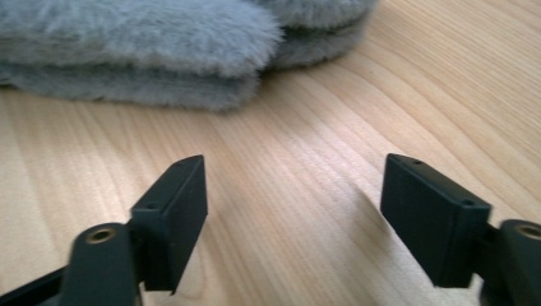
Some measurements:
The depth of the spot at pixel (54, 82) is 13.1 cm.
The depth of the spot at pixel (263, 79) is 14.0 cm.
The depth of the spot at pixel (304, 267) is 10.1 cm.
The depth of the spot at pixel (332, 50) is 13.9 cm.
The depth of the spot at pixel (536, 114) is 13.0 cm.
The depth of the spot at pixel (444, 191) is 6.8 cm.
